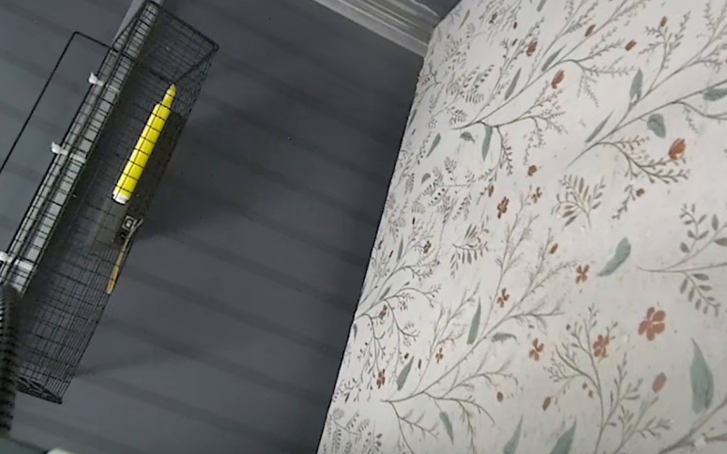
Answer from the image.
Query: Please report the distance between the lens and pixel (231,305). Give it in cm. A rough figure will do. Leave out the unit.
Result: 76
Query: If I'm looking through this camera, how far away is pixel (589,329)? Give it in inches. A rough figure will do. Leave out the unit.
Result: 15
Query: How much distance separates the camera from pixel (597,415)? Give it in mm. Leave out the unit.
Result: 347
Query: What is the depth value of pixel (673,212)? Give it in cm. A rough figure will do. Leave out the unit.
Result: 34
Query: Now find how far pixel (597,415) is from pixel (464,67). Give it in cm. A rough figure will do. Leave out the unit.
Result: 45
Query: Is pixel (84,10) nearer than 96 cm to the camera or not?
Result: Yes
